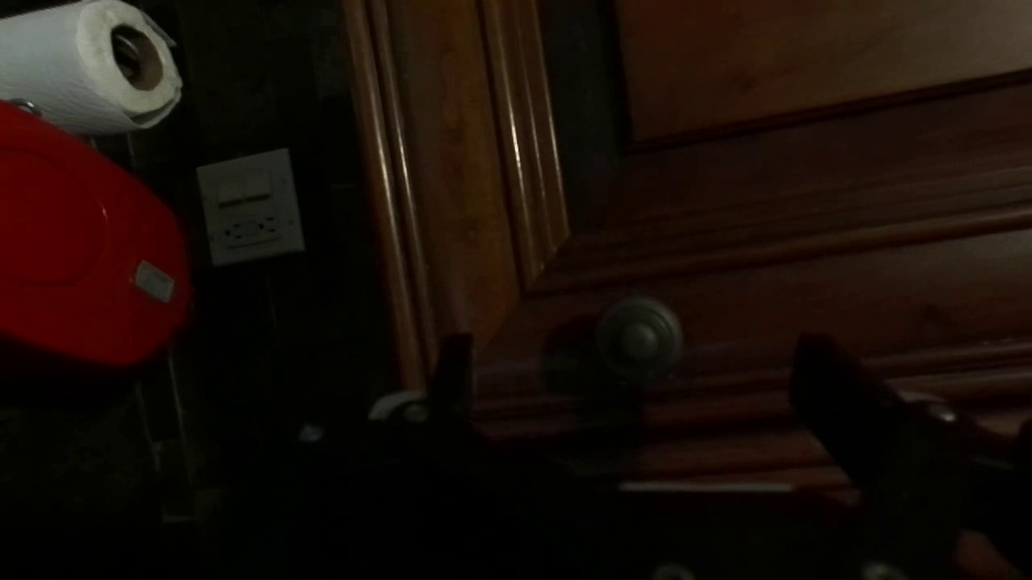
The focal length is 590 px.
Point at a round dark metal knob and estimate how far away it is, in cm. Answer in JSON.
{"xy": [639, 339], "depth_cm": 18.5}
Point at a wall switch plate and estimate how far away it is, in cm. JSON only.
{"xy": [252, 218], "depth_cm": 65.4}
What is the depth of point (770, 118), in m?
0.198
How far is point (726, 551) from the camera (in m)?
0.083
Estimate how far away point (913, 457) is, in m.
0.095
